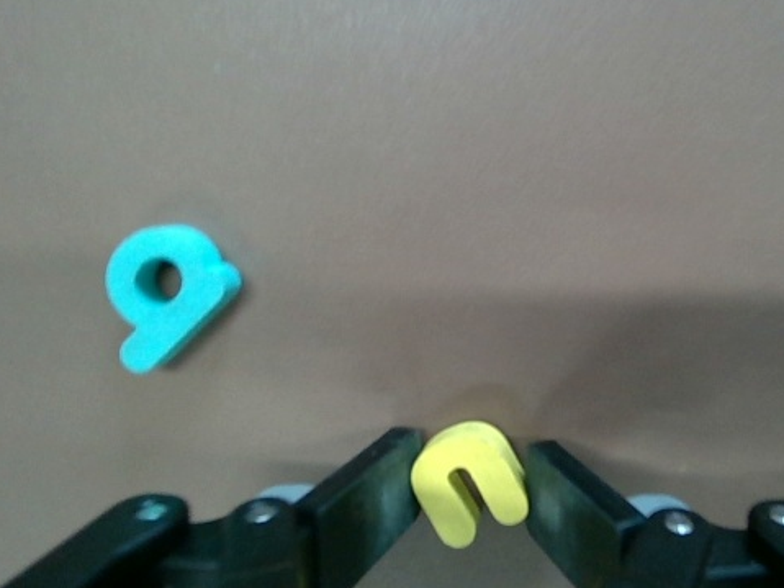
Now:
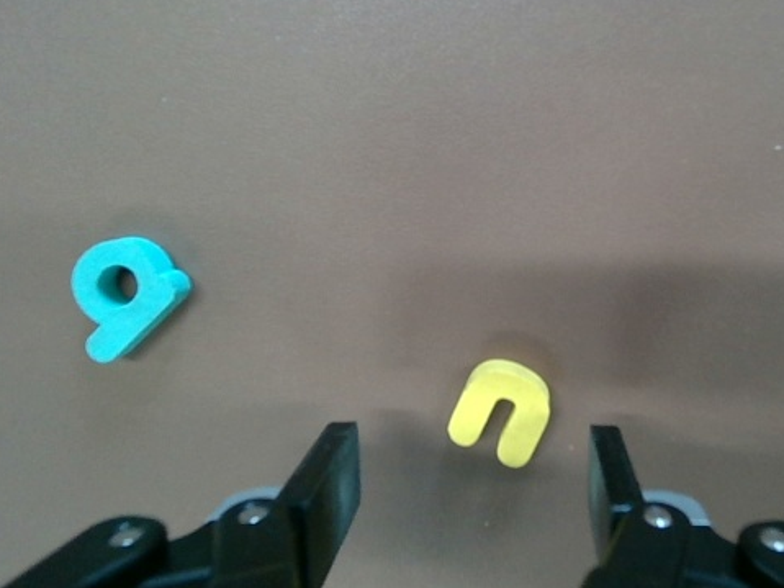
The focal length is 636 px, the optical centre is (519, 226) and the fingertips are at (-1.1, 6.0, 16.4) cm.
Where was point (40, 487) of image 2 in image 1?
[60, 519]
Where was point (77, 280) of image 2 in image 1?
[113, 276]
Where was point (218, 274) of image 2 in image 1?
[272, 269]
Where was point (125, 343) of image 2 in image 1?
[164, 349]
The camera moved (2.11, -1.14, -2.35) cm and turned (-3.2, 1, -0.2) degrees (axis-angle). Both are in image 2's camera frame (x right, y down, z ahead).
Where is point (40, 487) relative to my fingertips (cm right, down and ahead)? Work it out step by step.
Same point in image 1: (60, 519)
Lens distortion: small, but there's too little parallax to triangulate reliably
Depth ≈ 18.4 cm
Right of the camera ≈ -14.1 cm
Down from the camera ≈ 7.6 cm
From the fingertips = (right, down, depth) − fingertips = (-14.1, 7.6, 18.4) − (-1.1, 6.0, 16.4) = (-13.0, 1.6, 2.0) cm
Would the fingertips close on that exact spot? no
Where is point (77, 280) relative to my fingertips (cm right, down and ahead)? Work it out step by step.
Same point in image 1: (113, 276)
Lens distortion: small
Without the rotation = (113, 276) rotated by (3.2, -1, 0.2) degrees = (98, 239)
Shift in y = 239 − 280 = -41 px
Pixels from centre = 239 − 226 = 13 px
Depth = (focal length × move down − pixels from centre × move ahead) ÷ shift = (636 × (-1.14) − 13 × (-2.35)) ÷ (-41) = (-725.04 − (-30.55)) ÷ (-41) = -694.49 ÷ (-41) = 16.9 cm
Right of the camera ≈ -11.9 cm
Down from the camera ≈ 1.5 cm
From the fingertips = (right, down, depth) − fingertips = (-11.9, 1.5, 16.9) − (-1.1, 6.0, 16.4) = (-10.8, -4.5, 0.5) cm
Would the fingertips close on that exact spot? no
